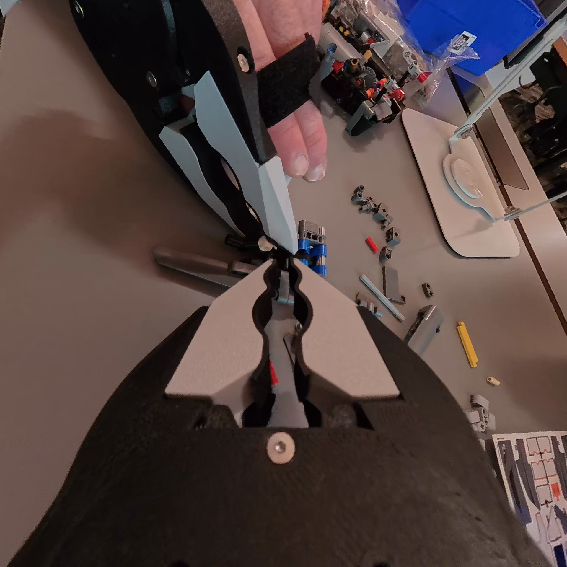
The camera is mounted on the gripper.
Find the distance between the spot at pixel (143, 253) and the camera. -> 148mm
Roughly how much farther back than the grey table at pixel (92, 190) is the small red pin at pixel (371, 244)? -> 77mm
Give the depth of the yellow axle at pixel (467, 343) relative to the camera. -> 234mm
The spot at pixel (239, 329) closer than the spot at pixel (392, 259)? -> Yes
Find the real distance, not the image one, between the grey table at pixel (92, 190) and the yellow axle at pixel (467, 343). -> 332mm
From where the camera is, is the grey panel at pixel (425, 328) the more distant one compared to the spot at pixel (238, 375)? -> Yes
